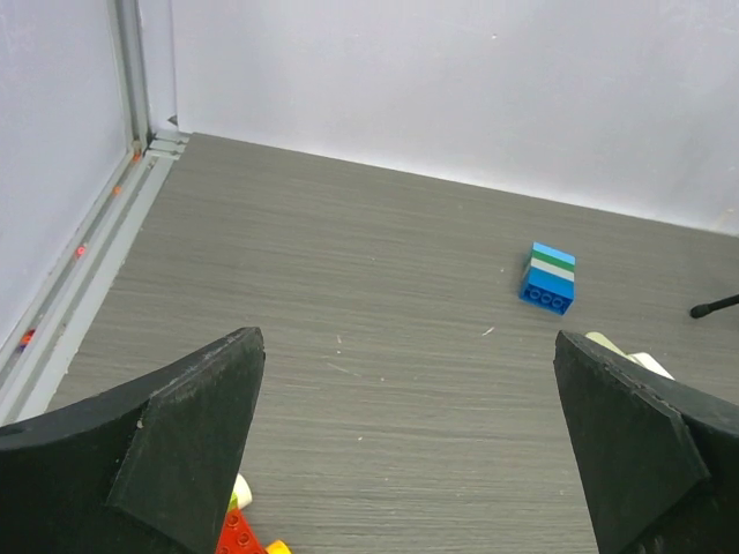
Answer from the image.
Which one is more in the foreground, the point at <377, 120> or the point at <542, 360>? Reply in plain English. Measured from the camera, the closer of the point at <377, 120> and the point at <542, 360> is the point at <542, 360>.
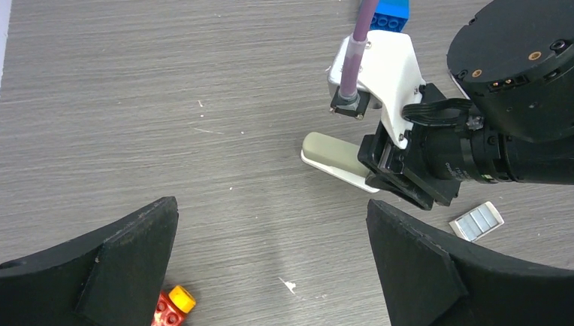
Which one is more in the foreground, the point at <9, 38> or the point at <481, 77>? Reply in plain English. Measured from the camera, the closer of the point at <9, 38> and the point at <481, 77> is the point at <481, 77>.
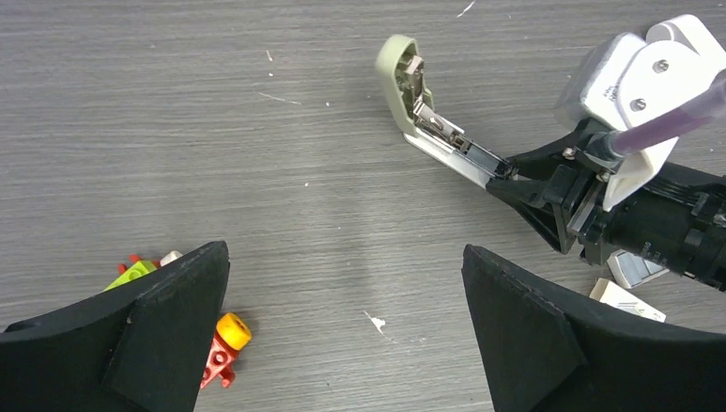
Which one is more in the foreground, the point at <708, 115> or the point at <246, 167>? Reply in plain English. Measured from the camera, the closer of the point at <708, 115> and the point at <246, 167> is the point at <708, 115>.
